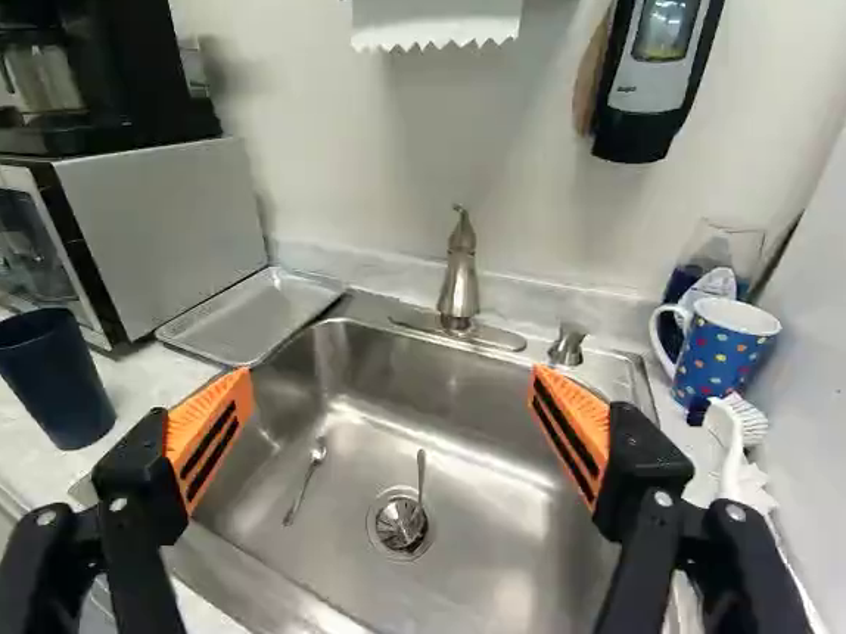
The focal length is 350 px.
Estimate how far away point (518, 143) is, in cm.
56.9
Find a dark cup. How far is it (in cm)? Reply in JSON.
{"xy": [39, 353], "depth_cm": 36.4}
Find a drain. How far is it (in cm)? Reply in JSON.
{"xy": [401, 531], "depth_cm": 54.8}
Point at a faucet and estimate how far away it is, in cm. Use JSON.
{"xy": [457, 305], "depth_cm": 38.9}
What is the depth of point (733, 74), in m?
0.425
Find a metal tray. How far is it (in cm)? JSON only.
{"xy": [235, 331], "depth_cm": 65.4}
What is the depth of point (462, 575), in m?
0.493
